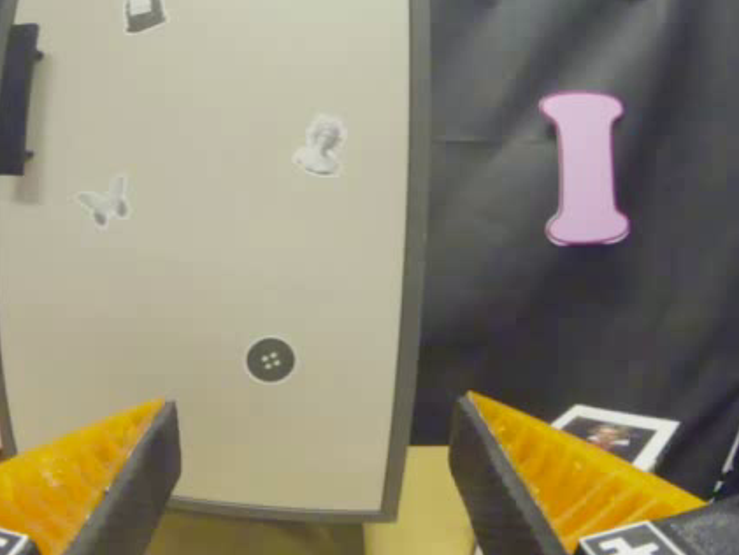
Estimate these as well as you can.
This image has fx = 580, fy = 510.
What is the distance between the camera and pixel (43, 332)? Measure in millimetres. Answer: About 426 millimetres.
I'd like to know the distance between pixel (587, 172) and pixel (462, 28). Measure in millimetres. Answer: About 424 millimetres.
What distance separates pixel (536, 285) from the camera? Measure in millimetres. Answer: About 1130 millimetres.
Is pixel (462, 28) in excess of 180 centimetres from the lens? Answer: No.
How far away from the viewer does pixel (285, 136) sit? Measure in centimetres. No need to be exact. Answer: About 41 centimetres.
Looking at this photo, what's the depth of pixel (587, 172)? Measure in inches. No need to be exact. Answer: About 43 inches.
